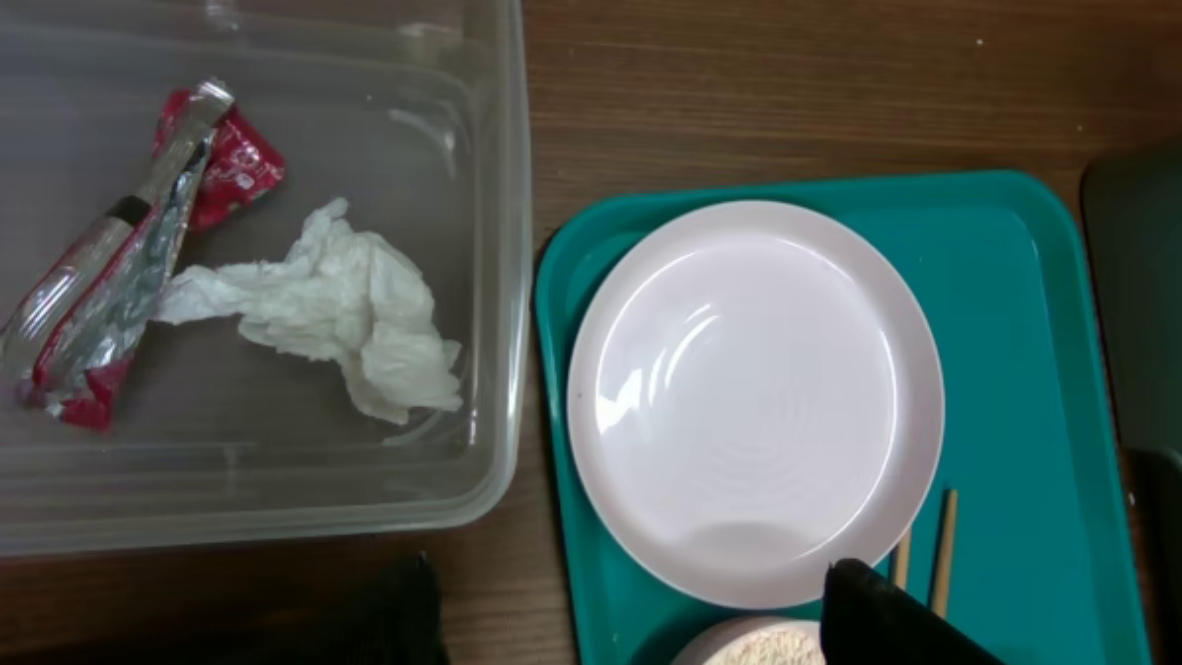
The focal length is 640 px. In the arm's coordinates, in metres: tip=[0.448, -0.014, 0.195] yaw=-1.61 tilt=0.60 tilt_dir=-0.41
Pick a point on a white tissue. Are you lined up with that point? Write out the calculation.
White tissue: at (336, 304)
Spot straight below the gripper: (524, 473)
Gap right in the picture ≈ -0.074 m
Gap up in the picture ≈ 0.066 m
Picture right, in the arm's axes = (cos(yaw), sin(yaw)) = (cos(-1.61), sin(-1.61)) = (-0.039, -0.999)
Picture up, in the arm's axes = (-sin(yaw), cos(yaw)) = (0.999, -0.039)
Move = gap right × picture right + gap up × picture up = -0.074 × (-0.039, -0.999) + 0.066 × (0.999, -0.039) = (0.069, 0.071) m
New position = tip + move = (0.448, -0.014) + (0.069, 0.071) = (0.517, 0.057) m
Distance to move = √(0.069² + 0.071²) = 0.099 m
Lined up (within 0.02 m)? 0.099 ≥ 0.02, so no
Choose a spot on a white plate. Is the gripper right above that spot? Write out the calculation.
White plate: at (756, 391)
Spot straight below the gripper: (524, 473)
Gap right in the picture ≈ 0.110 m
Gap up in the picture ≈ 0.038 m
Picture right, in the arm's axes = (cos(yaw), sin(yaw)) = (cos(-1.61), sin(-1.61)) = (-0.039, -0.999)
Picture up, in the arm's axes = (-sin(yaw), cos(yaw)) = (0.999, -0.039)
Move = gap right × picture right + gap up × picture up = 0.110 × (-0.039, -0.999) + 0.038 × (0.999, -0.039) = (0.034, -0.111) m
New position = tip + move = (0.448, -0.014) + (0.034, -0.111) = (0.482, -0.125) m
Distance to move = √(0.034² + (-0.111)²) = 0.116 m
Lined up (within 0.02 m)? 0.116 ≥ 0.02, so no
